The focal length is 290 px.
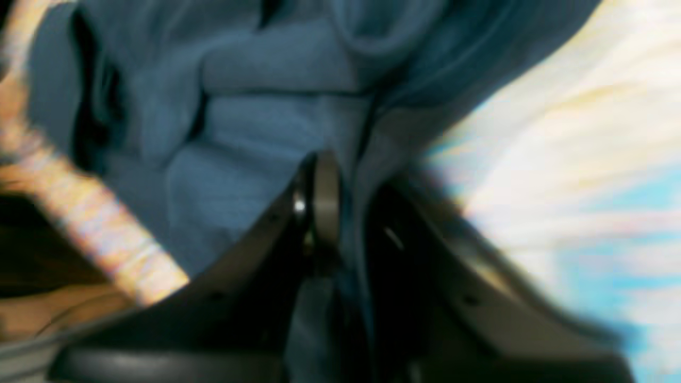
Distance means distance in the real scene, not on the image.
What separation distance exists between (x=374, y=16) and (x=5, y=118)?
0.552 m

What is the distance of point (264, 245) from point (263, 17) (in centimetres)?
13.1

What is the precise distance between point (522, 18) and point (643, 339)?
11.1 cm

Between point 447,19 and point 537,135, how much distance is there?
2.03 inches

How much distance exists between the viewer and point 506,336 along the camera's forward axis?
0.047m

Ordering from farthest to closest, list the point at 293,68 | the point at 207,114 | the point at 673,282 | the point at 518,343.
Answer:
the point at 207,114 → the point at 293,68 → the point at 673,282 → the point at 518,343

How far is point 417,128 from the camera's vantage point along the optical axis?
0.366 ft

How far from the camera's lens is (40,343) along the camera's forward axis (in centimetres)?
26.0

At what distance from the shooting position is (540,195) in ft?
0.336

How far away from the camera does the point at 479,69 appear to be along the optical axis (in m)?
0.101

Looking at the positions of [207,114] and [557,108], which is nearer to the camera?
[557,108]

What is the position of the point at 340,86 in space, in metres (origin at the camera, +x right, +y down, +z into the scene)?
(0.000, -0.044, 0.121)

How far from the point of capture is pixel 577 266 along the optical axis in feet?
0.322

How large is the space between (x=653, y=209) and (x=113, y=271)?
1.130 feet

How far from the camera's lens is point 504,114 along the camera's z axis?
107 mm

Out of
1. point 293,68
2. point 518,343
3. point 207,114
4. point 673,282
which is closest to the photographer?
point 518,343

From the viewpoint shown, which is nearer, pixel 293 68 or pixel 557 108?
pixel 557 108

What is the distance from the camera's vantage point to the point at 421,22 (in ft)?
0.336

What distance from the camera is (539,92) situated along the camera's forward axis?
101 millimetres

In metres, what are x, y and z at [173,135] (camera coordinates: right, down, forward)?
(-0.104, -0.035, 0.181)

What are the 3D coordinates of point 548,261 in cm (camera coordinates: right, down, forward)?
(7.3, 2.5, 10.2)

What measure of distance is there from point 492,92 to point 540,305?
78 millimetres

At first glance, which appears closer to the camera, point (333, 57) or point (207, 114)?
point (333, 57)
